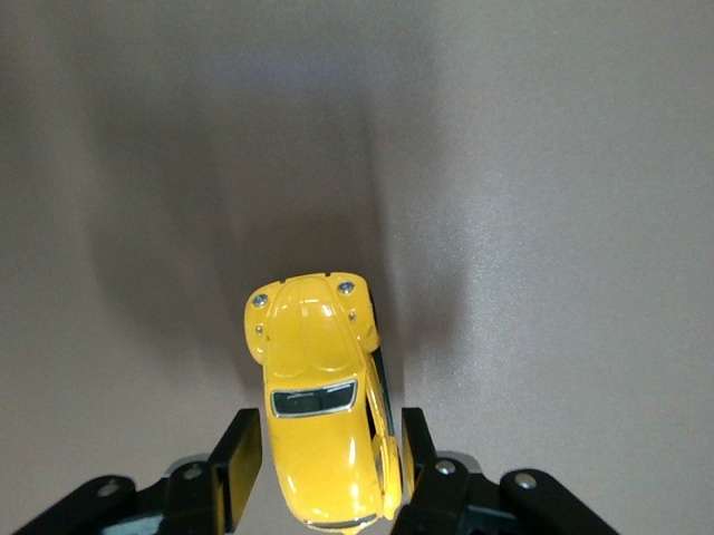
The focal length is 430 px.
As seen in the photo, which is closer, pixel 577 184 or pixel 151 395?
pixel 577 184

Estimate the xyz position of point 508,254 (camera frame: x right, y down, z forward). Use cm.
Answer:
(5.6, -0.5, 16.2)

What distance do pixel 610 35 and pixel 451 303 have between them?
0.352 feet

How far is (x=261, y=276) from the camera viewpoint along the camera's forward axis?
16.8 cm

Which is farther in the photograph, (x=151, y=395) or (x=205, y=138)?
(x=151, y=395)

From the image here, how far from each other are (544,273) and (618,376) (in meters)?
0.053

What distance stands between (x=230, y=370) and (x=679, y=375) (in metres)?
0.180

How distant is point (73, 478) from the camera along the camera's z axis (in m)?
0.191

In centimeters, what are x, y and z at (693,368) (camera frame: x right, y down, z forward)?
(13.1, 3.9, 16.8)

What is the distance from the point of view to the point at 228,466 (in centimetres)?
12.0

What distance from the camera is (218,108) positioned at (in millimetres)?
156

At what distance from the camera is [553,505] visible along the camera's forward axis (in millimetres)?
96

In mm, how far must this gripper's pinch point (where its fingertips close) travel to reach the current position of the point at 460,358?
57

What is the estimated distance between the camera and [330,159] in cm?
15.8

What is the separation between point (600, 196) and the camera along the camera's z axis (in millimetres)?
156

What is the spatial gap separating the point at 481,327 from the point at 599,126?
0.084 metres

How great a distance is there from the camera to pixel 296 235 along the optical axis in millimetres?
164

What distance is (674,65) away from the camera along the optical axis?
5.72 inches

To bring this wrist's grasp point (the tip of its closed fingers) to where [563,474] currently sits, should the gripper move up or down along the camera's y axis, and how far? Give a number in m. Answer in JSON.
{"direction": "down", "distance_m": 0.027}

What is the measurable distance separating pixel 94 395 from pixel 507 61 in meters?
0.209

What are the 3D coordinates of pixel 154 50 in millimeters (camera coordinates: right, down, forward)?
(-73, -77, 151)

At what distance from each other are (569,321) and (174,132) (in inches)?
6.53

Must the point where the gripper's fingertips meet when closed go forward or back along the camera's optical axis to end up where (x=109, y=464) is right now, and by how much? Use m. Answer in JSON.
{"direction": "forward", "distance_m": 0.025}

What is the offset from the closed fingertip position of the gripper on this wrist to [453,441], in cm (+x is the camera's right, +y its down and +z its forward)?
(5.0, 1.2, 1.5)

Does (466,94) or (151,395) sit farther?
(151,395)
